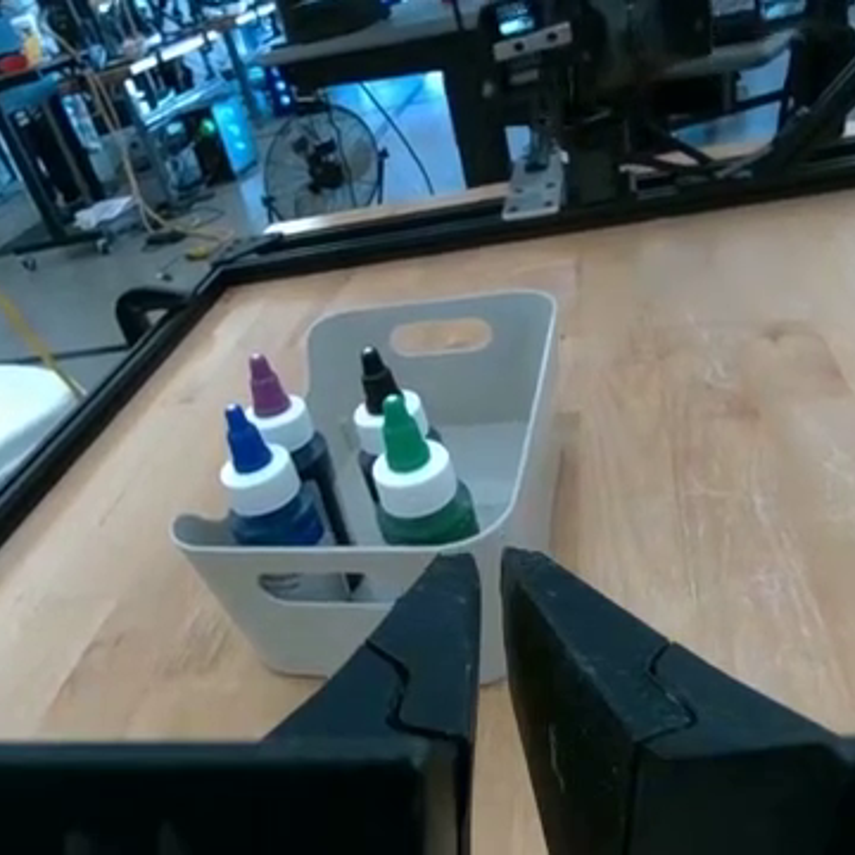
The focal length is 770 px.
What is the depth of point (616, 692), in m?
0.066
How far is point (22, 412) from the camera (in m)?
1.270
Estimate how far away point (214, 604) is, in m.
0.390
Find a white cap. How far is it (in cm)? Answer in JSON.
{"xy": [416, 490], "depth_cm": 26.1}
